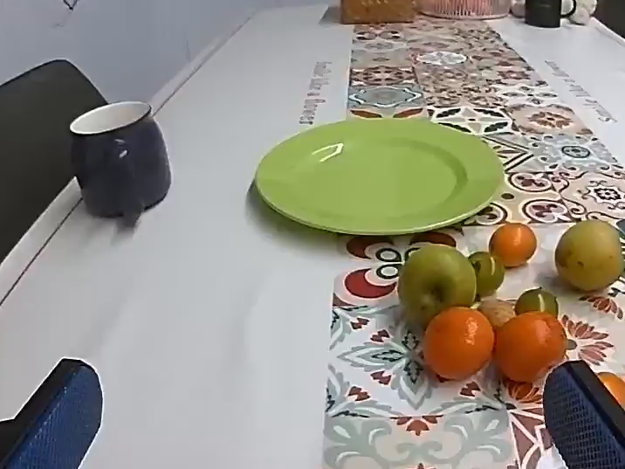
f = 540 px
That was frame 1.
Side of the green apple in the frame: right.
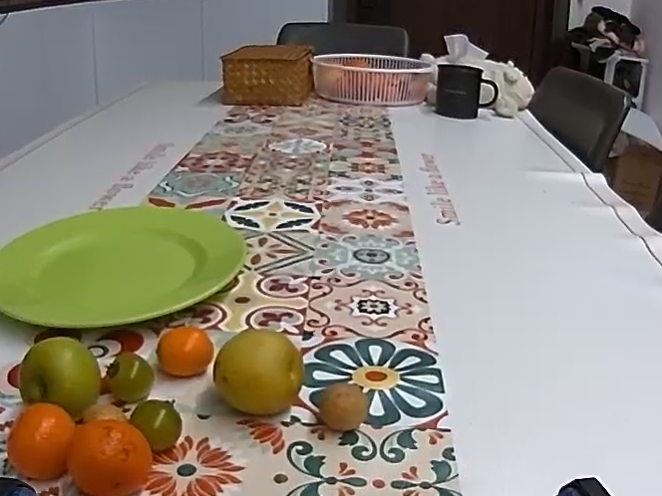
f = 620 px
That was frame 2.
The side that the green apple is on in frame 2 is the left.
